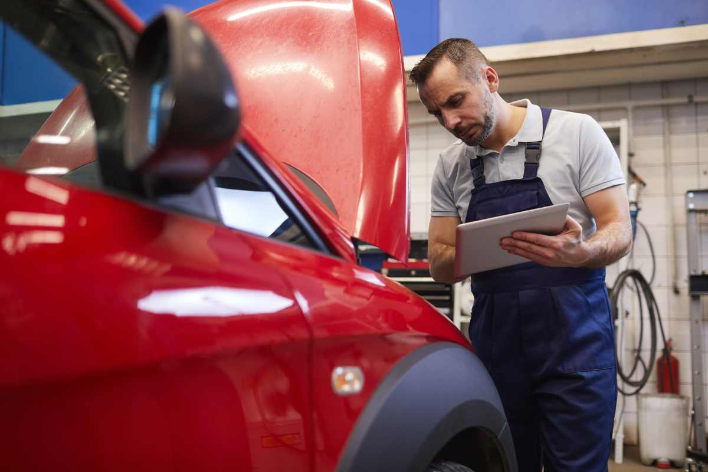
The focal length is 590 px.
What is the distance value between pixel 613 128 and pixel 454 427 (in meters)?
4.34

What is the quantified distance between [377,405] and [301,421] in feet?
0.46

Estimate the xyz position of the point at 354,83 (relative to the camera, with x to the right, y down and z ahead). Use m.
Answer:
(0.00, -0.33, 1.30)

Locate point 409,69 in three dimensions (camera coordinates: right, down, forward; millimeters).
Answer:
(421, -1273, 4512)

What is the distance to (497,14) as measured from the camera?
446cm

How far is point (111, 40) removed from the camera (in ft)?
2.28

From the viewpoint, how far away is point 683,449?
409 cm

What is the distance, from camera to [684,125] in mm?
4898

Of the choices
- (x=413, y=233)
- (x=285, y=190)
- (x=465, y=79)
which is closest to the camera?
(x=285, y=190)

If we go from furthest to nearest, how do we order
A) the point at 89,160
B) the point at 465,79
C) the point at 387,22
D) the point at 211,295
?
1. the point at 465,79
2. the point at 387,22
3. the point at 89,160
4. the point at 211,295

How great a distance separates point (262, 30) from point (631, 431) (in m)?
4.70

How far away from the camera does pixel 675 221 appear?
4867 mm

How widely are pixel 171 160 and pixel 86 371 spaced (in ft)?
0.65

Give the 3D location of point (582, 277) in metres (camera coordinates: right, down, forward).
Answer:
(0.61, 0.11, 1.58)

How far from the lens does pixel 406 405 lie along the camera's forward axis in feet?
2.87

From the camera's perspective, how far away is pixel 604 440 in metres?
1.52

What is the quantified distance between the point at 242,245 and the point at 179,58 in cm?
29

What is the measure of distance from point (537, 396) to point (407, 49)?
3.50m

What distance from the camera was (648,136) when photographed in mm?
4965

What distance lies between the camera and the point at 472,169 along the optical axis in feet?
5.78

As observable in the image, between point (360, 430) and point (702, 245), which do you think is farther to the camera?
point (702, 245)

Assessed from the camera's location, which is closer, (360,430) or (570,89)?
(360,430)

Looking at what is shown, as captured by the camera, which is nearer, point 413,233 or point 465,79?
point 465,79
